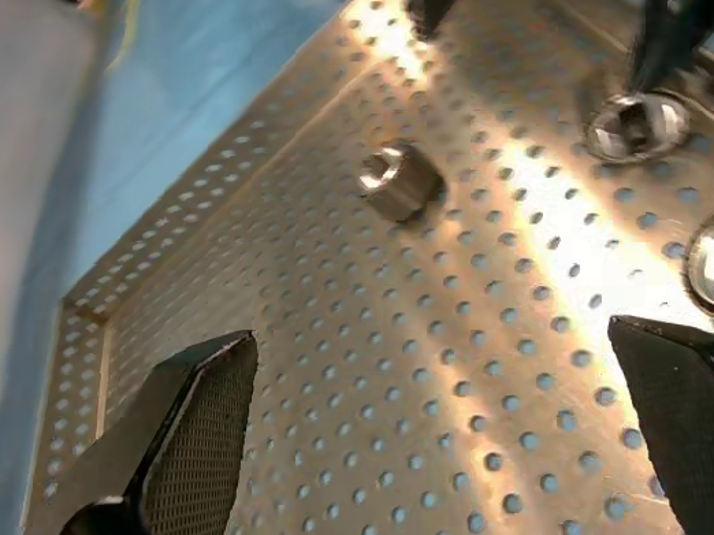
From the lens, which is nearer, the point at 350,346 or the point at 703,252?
the point at 703,252

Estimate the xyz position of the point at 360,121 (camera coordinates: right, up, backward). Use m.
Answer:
(0.003, 0.094, -0.348)

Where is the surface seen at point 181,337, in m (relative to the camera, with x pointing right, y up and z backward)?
(-0.122, -0.049, -0.383)

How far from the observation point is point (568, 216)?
230mm

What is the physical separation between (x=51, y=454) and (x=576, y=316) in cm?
36.0

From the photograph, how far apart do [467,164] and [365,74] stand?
0.127m

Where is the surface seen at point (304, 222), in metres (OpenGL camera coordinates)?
(-0.033, 0.028, -0.344)

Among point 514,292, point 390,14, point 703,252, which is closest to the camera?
point 703,252

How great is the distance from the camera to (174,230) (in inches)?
16.67

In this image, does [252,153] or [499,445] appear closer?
[499,445]

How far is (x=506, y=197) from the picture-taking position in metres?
0.255

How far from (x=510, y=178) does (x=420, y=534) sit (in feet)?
0.540

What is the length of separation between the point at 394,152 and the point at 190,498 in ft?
0.730

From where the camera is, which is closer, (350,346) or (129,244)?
(350,346)

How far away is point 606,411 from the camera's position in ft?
0.627

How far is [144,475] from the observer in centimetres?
6.2

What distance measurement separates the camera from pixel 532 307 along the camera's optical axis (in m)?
0.226

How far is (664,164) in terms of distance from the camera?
0.210 metres

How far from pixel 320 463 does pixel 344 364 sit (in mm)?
50

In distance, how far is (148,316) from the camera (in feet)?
1.387

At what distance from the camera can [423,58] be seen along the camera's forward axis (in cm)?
33.1

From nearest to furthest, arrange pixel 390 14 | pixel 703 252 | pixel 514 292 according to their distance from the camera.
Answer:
pixel 703 252 → pixel 514 292 → pixel 390 14

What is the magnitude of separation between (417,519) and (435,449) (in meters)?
0.029
